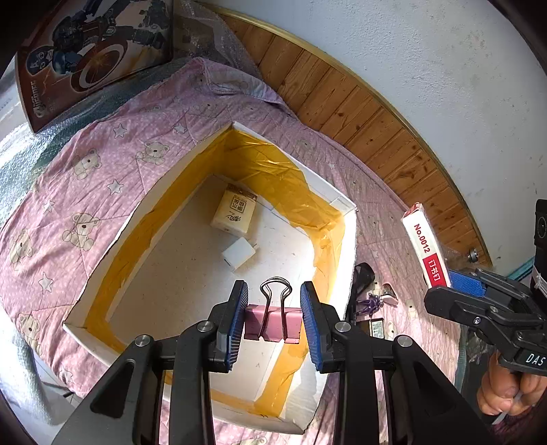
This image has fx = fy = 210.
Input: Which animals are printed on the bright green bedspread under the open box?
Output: The bedspread isn't bright green but pink, with what look like teddy bears on it.
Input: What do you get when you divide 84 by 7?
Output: Twelve
Input: What's the range from the camera to the white box at (345, 219) (centimeters)?
Output: 29.7
Input: Along the viewing direction, how far away is the pink binder clip at (272, 325) (centimeters)?
Output: 10.2
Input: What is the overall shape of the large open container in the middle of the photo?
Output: Rectangular
Input: So how far away from us is the surface at (418, 194) in this picture (centimeters)?
Output: 59.6
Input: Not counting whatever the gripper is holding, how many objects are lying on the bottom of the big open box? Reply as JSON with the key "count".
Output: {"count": 2}
